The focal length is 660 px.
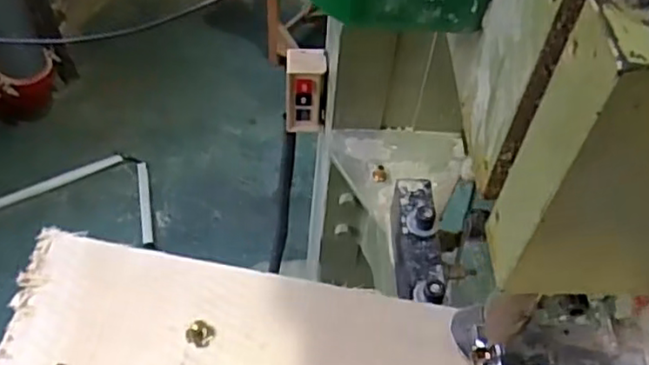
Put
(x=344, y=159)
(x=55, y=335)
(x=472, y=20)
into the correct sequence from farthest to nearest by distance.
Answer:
(x=344, y=159) > (x=55, y=335) > (x=472, y=20)

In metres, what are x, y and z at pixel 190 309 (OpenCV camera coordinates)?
(-0.086, 0.082, 0.421)

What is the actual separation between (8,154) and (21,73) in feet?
0.879

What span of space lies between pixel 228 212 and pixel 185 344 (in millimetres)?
1346

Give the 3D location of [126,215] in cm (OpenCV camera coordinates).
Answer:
(-51.2, 8.4, 169.5)

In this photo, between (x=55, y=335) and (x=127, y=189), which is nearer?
(x=55, y=335)

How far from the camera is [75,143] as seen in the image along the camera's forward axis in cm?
193.6

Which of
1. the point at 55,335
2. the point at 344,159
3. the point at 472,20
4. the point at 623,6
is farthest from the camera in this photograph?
the point at 344,159

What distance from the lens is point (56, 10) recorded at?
6.798 feet

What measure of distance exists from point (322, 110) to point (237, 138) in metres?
1.163

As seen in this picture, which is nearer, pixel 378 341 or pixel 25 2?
pixel 378 341

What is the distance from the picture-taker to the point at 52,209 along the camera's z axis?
65.40 inches

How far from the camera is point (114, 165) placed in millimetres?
1790

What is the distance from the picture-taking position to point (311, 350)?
42.1cm

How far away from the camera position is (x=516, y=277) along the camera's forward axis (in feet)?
0.821

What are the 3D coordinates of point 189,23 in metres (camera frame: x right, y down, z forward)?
(-0.421, -0.495, 2.042)

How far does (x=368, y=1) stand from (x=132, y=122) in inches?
71.70

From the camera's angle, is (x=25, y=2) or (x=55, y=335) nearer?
(x=55, y=335)

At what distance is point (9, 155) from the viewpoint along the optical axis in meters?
1.874

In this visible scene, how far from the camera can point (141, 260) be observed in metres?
0.430

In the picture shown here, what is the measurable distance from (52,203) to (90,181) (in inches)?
4.45

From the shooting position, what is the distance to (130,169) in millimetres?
1780

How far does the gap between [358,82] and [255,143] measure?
126.7 cm
